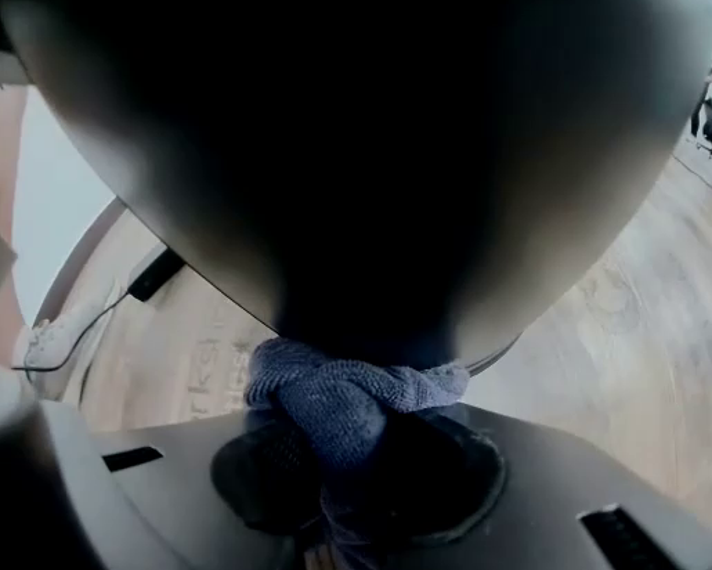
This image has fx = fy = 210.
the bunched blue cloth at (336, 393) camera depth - 0.077 m
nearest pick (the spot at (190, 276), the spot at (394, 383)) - the spot at (394, 383)
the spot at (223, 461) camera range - 0.042 m
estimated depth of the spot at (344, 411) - 0.075 m
